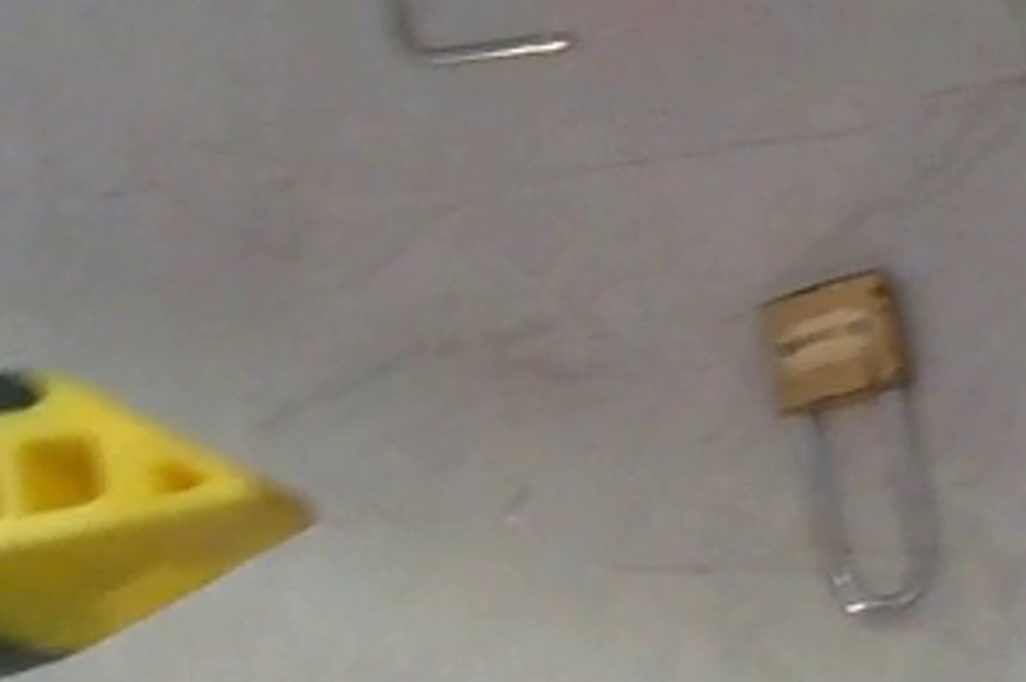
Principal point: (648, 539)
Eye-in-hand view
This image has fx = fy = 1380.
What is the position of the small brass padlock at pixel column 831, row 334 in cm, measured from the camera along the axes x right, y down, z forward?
(4.0, -4.5, 29.9)
